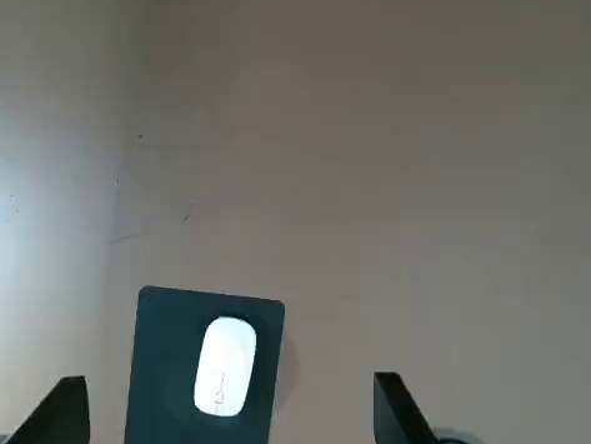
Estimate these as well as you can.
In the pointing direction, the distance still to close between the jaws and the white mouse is 34.9 centimetres.
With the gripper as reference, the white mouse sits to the left.
